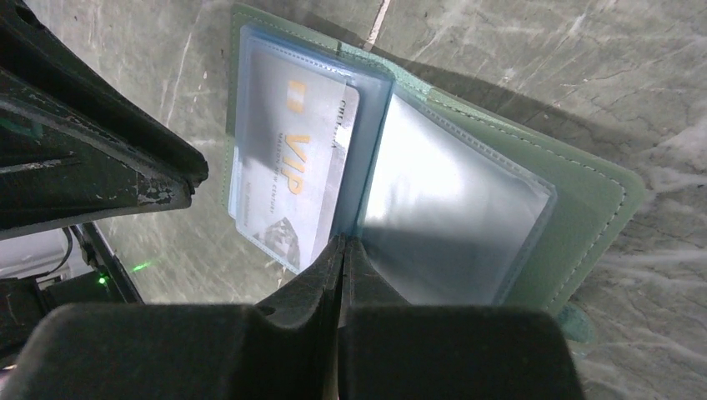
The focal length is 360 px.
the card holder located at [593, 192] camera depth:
9 centimeters
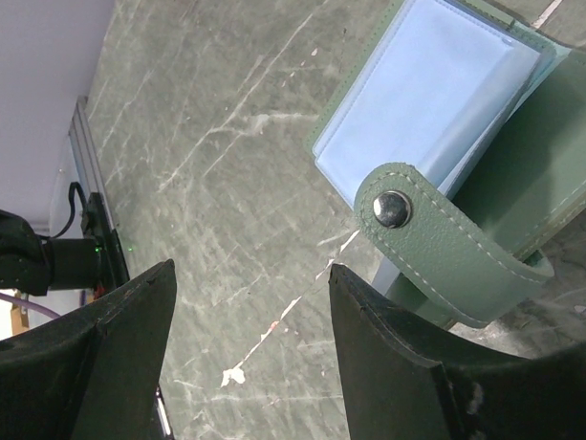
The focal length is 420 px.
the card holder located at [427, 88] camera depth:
18 centimeters
